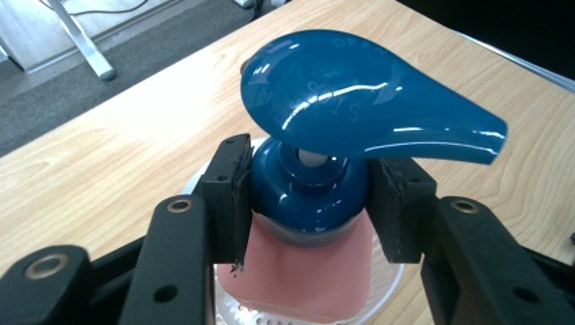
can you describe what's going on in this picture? a black two-fingered gripper is closed around the blue neck of a pink pump bottle, seen from above. the bottle is over a pale round piece with holes in it, on a light wood-grain table. there's dark grey carpet and a metal leg off in the background.
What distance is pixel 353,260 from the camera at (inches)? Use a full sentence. Relative to the camera, pixel 353,260 sits at a depth of 4.2 in.
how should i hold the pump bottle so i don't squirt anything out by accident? grip it by the collar or the body and avoid pushing down on the pump head.
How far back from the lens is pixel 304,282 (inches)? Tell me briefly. The photo places pixel 304,282 at a depth of 4.0 in.
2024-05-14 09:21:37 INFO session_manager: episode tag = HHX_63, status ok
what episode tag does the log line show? the episode tag is HHX_63.
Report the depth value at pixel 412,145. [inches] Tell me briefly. Pixel 412,145 has a depth from the camera of 2.4 in.
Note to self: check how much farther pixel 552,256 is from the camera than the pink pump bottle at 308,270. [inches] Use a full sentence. From the viewpoint, pixel 552,256 is farther than the pink pump bottle at 308,270 by approximately 6.1 in.
